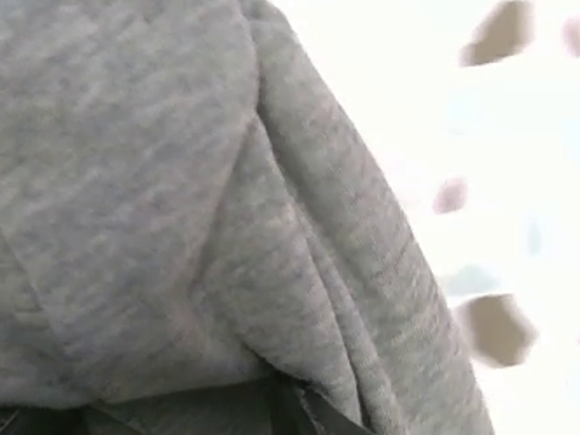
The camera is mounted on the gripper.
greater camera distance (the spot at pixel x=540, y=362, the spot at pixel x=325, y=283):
The spot at pixel x=540, y=362
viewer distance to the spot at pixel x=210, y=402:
0.135m
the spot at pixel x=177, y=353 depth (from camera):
0.122m
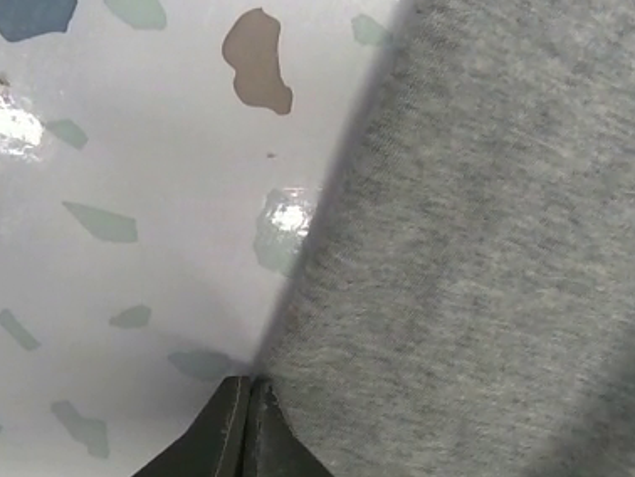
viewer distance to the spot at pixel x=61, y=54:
0.116m
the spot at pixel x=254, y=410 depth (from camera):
0.118m
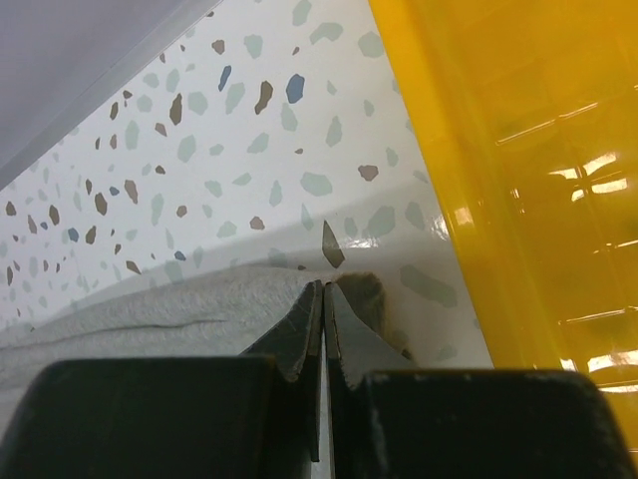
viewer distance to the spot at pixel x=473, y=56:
0.173m
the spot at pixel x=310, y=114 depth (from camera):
0.218m
